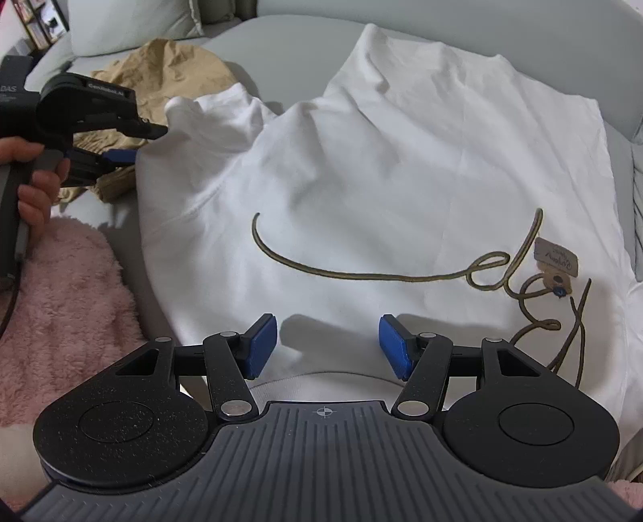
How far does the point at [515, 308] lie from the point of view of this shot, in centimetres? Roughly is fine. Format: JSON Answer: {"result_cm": 18}
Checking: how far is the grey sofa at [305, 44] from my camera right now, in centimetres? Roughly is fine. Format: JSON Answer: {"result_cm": 40}
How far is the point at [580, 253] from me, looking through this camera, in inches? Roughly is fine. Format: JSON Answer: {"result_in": 8}
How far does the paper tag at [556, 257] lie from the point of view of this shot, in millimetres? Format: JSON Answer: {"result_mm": 201}
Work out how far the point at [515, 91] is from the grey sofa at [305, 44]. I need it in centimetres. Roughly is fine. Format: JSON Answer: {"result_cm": 33}
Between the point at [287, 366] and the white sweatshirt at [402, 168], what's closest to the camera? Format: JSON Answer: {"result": "point at [287, 366]"}
